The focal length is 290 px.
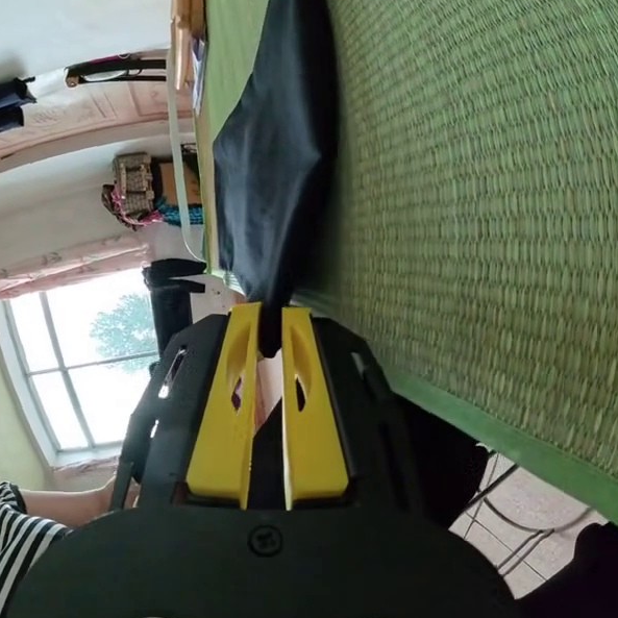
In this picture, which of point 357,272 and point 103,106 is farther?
point 103,106

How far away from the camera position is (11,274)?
2785 millimetres

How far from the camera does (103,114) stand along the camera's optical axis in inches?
69.84

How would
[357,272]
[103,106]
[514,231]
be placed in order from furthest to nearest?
[103,106] → [357,272] → [514,231]

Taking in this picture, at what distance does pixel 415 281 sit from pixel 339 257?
8.9 cm

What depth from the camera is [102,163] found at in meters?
2.51

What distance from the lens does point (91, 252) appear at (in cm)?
320.8

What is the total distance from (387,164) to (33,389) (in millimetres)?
5995

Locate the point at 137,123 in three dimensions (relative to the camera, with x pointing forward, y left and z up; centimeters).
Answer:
(213.8, 155.4, 177.6)

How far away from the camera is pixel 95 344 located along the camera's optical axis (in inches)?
151.09

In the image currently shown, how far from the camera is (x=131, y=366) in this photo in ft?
13.65

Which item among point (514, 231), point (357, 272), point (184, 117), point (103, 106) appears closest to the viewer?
point (514, 231)

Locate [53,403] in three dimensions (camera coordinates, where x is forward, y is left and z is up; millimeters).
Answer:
(3720, 4423, -1666)

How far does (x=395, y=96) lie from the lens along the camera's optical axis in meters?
0.16

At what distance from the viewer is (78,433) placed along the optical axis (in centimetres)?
399.3

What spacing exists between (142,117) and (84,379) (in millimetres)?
4124

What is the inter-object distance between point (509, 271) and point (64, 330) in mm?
5231

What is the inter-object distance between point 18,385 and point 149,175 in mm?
4166

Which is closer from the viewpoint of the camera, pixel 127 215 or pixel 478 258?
pixel 478 258

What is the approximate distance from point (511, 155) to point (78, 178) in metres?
4.10

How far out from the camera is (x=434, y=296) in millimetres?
168

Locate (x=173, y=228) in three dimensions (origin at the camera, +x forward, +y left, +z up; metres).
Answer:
(3.733, 1.868, 1.140)

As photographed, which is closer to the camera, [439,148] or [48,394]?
[439,148]
